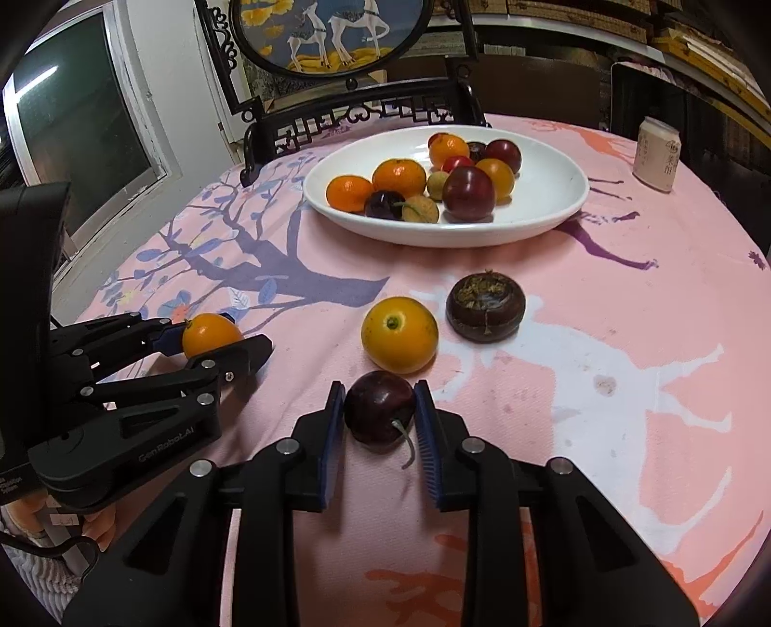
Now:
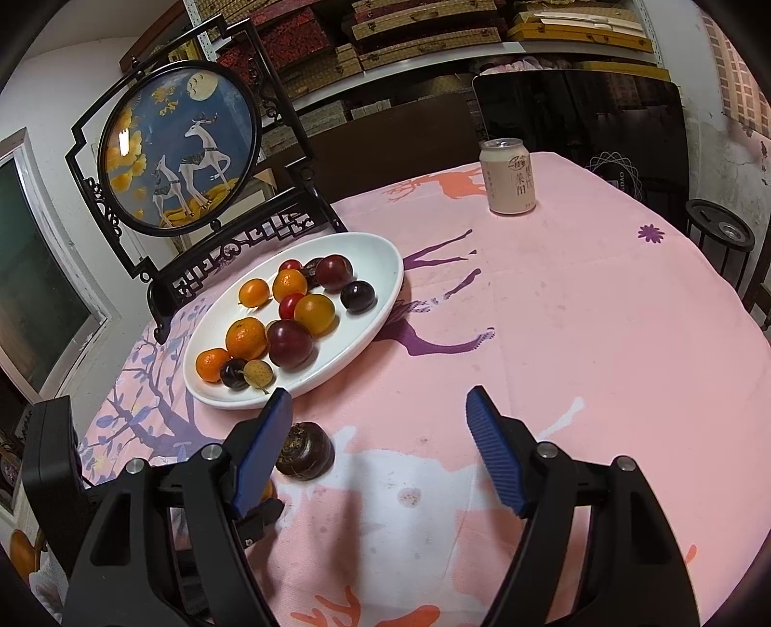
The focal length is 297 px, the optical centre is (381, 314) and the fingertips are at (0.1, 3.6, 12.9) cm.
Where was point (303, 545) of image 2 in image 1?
[474, 428]
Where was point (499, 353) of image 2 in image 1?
[668, 282]
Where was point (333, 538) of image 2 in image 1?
[519, 422]
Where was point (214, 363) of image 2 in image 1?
[356, 190]
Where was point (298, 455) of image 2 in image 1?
[495, 304]
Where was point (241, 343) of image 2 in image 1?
[400, 178]
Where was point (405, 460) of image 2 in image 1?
[597, 345]
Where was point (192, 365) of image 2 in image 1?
[321, 189]
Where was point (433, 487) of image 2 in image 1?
[625, 380]
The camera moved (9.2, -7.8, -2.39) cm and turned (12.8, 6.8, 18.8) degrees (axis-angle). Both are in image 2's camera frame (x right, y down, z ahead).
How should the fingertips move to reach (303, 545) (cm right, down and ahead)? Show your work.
Match in image 1: (474, 428)
Lens distortion: too large to triangulate
Depth ≈ 13.5 cm
Right of the camera ≈ -4.7 cm
Down from the camera ≈ 14.0 cm
Offset = (right, down, depth) − fingertips = (-4.7, 14.0, 13.5) − (0.1, 3.6, 12.9) = (-4.8, 10.4, 0.6) cm
Between the fingers? no
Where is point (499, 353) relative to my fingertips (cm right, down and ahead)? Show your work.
Match in image 1: (668, 282)
Lens distortion: too large to triangulate
Depth ≈ 19.5 cm
Right of the camera ≈ 8.3 cm
Down from the camera ≈ 2.7 cm
Offset = (right, down, depth) − fingertips = (8.3, 2.7, 19.5) − (0.1, 3.6, 12.9) = (8.2, -0.9, 6.6) cm
Between the fingers? no
